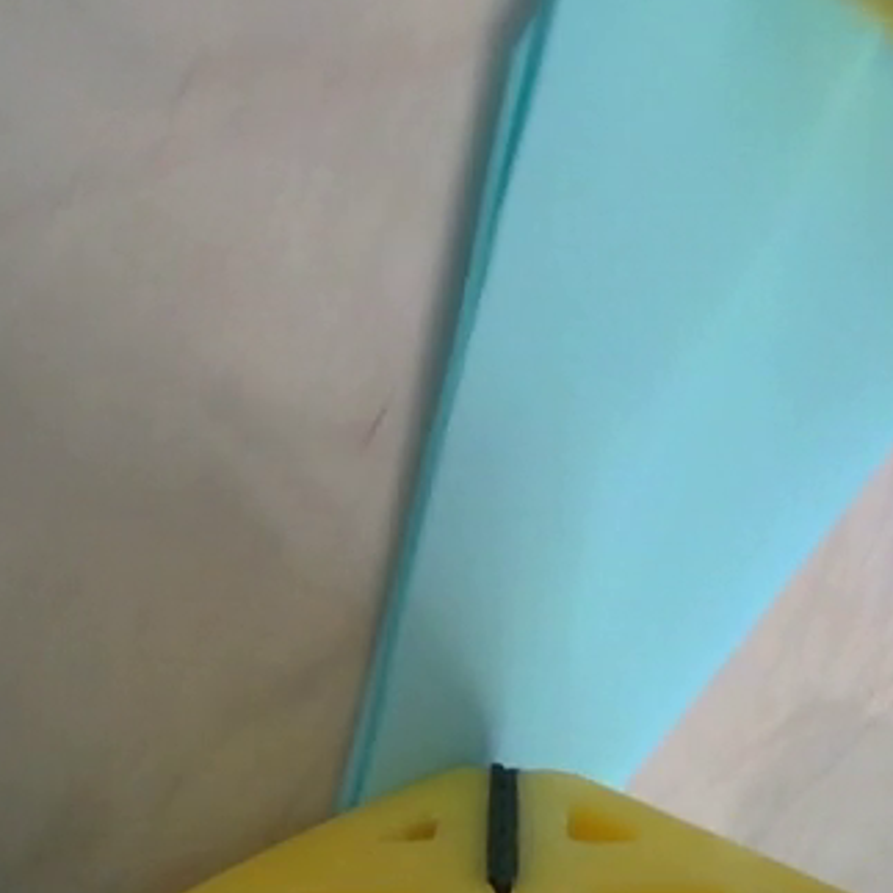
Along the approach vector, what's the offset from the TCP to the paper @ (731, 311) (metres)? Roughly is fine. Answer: It's 0.03 metres.
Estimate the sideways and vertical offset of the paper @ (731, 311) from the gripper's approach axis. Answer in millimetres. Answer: It's 22 millimetres to the right and 37 millimetres up in the gripper's frame.
